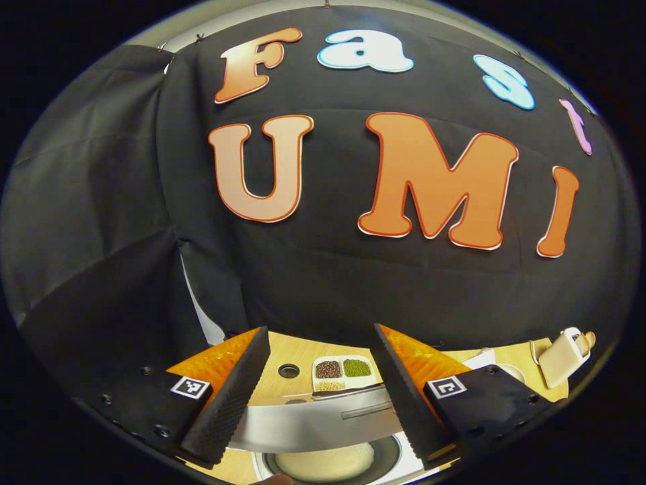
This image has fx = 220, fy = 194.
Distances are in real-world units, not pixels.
Measure pixel <483, 265> to pixel <155, 137>, straight line. Reply in plain English. Answer: The segment joining pixel <483, 265> and pixel <155, 137> has a length of 1098 mm.
How far from the camera would you say pixel <233, 320> is? Reply in plain English. Answer: The distance from the camera to pixel <233, 320> is 838 mm.
the depth at pixel <483, 265>? Reply in plain English. Answer: As far as I can tell, pixel <483, 265> is 419 mm from the camera.
